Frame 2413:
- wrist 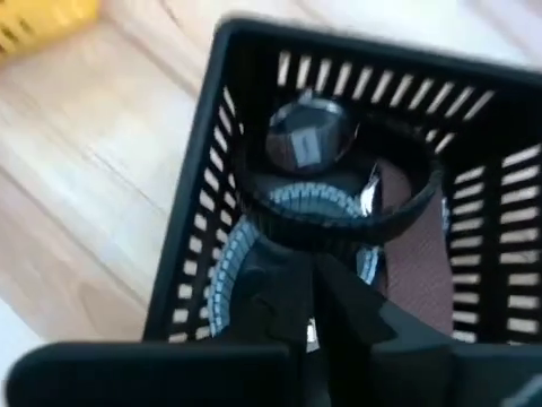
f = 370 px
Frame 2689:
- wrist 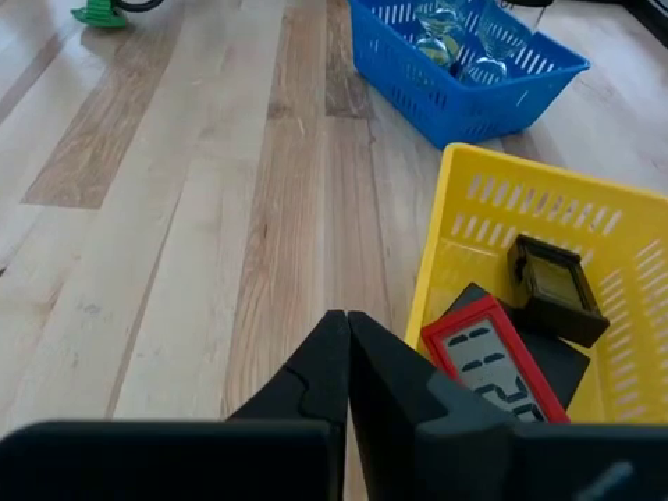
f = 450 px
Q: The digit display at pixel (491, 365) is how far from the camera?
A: roughly 7.4 in
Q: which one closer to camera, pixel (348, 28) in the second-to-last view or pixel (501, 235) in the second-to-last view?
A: pixel (501, 235) in the second-to-last view
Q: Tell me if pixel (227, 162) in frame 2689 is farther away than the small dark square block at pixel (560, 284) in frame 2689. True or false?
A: true
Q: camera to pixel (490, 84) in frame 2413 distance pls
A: roughly 4.4 in
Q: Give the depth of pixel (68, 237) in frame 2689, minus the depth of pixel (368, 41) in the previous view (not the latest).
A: 5.0 in
